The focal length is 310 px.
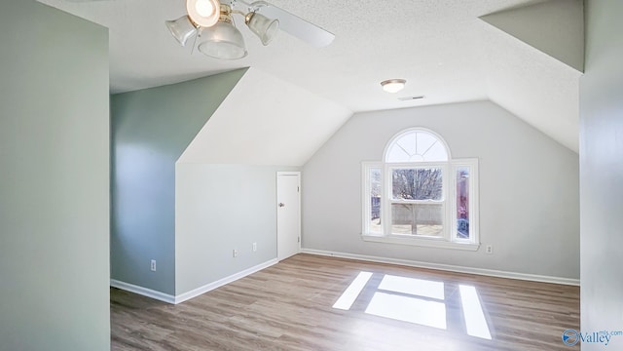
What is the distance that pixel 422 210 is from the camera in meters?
4.96

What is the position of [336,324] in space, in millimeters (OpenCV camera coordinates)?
(242, 1447, 3027)

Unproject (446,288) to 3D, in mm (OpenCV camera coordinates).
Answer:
(1693, 1412, 3900)

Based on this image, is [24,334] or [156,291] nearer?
[24,334]

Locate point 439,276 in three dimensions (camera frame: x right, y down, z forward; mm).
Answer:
(1796, 1414, 4359)

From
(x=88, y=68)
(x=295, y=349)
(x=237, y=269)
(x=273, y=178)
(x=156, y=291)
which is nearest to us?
(x=88, y=68)

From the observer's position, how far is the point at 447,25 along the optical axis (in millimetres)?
2152

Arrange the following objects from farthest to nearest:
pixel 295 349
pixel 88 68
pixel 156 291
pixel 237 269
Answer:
pixel 237 269
pixel 156 291
pixel 295 349
pixel 88 68

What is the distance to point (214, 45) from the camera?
146 centimetres

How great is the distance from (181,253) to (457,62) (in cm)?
354

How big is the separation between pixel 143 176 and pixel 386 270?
357cm

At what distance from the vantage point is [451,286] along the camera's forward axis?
397 centimetres

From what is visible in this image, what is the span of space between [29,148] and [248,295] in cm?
265

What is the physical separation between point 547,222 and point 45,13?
549cm

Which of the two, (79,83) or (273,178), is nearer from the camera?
(79,83)

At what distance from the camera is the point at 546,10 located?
74.5 inches

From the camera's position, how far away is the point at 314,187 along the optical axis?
5750 mm

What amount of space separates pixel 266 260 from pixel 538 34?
14.2ft

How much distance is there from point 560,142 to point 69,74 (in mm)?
5129

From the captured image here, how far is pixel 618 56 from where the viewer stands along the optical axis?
128 cm

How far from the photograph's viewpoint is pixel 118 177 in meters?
4.01

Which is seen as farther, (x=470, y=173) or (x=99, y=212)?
(x=470, y=173)

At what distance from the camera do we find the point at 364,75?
327 cm
